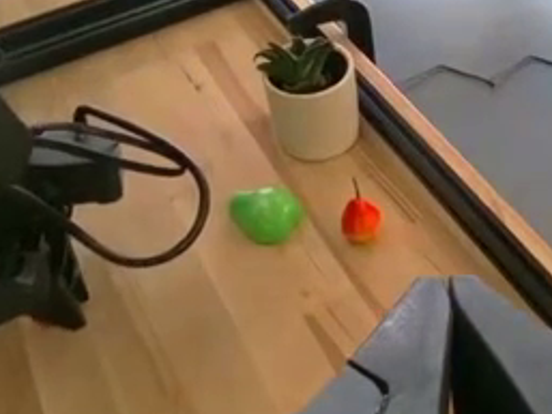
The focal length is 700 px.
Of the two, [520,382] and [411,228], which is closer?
[520,382]

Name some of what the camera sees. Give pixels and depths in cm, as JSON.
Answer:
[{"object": "green fruit", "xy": [267, 215], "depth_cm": 54.7}, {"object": "small potted plant", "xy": [310, 95], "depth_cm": 54.9}, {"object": "small red-orange fruit", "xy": [364, 219], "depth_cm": 52.3}]

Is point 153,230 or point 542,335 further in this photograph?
point 153,230

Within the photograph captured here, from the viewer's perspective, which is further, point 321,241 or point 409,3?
point 409,3

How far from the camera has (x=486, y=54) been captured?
1.974m

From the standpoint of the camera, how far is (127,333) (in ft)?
1.709

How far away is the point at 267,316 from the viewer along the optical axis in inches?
20.01

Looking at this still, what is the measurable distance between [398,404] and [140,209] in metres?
0.548

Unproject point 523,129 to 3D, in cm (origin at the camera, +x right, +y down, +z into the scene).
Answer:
(65.3, -20.4, 175.9)

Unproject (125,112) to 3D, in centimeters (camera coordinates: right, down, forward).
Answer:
(-13.8, -9.0, 68.4)

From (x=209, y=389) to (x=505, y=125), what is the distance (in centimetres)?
149.5

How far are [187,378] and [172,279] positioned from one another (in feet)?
0.280

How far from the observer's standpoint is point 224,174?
0.610 meters

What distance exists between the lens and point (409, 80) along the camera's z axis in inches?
77.17

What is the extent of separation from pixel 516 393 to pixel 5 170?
340 millimetres

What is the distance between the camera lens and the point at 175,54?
732 millimetres

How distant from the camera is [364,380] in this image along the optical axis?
70mm

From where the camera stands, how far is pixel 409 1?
7.250 ft
